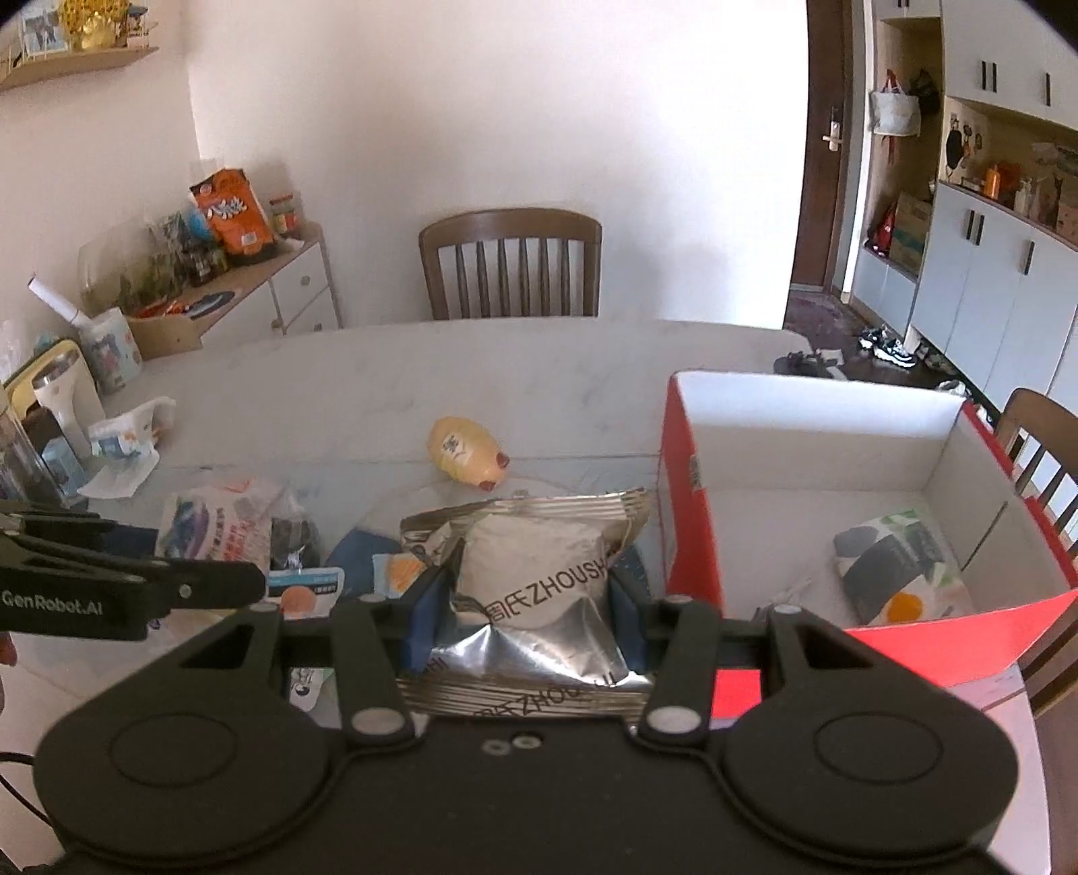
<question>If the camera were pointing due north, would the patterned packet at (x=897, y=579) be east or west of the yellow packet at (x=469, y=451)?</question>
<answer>east</answer>
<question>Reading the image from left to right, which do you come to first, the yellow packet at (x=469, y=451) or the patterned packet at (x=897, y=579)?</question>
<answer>the yellow packet</answer>
